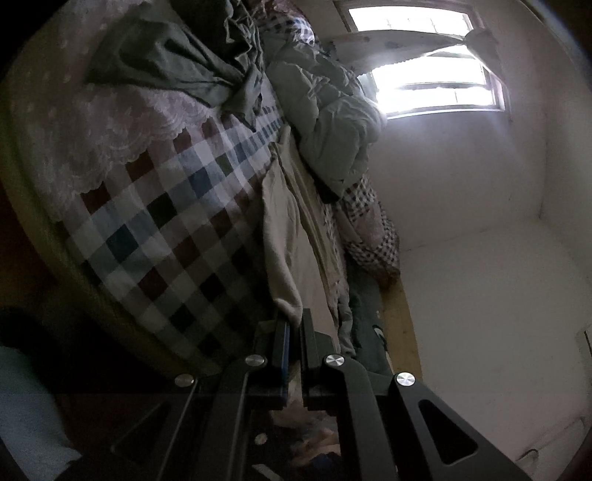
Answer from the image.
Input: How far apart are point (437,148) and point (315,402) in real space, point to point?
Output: 70.7 inches.
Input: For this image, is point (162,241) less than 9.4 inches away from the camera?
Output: Yes.
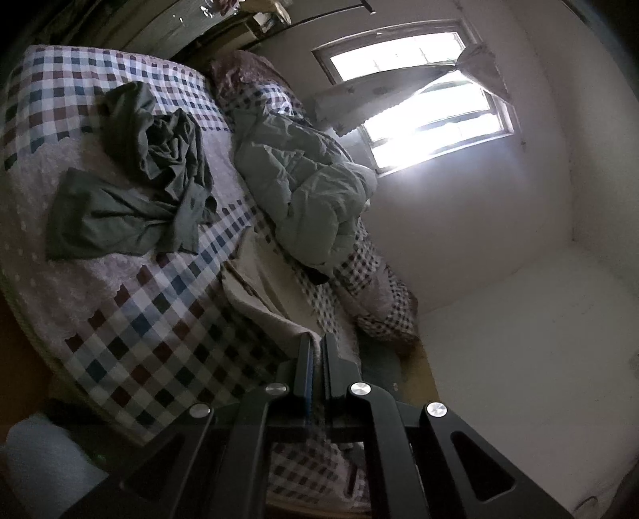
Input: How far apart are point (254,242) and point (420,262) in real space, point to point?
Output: 55.4 inches.
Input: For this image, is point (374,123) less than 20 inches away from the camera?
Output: No.
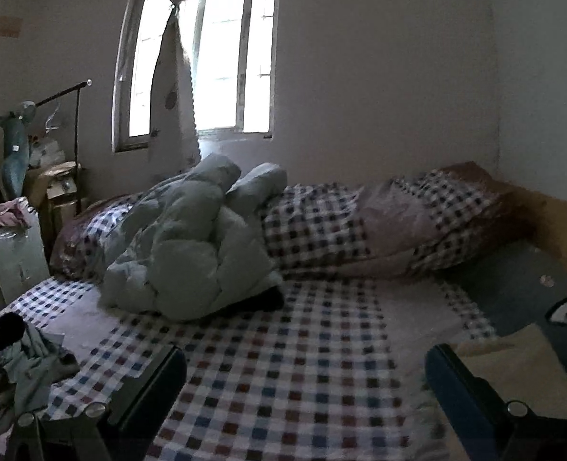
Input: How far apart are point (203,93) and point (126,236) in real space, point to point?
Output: 38.1 inches.
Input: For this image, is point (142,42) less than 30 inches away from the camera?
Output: No.
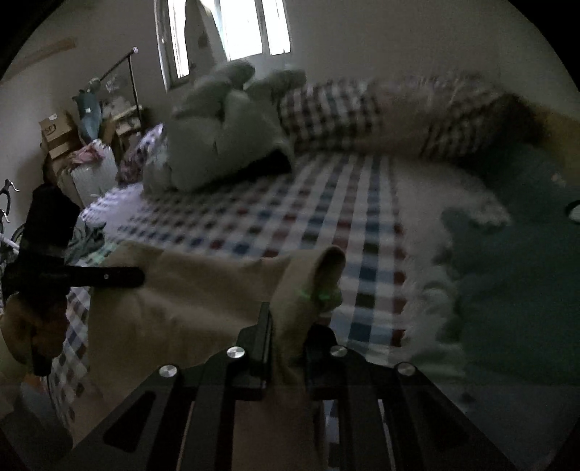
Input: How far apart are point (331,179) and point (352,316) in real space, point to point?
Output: 14.3 inches.
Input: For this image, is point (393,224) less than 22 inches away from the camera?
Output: Yes.
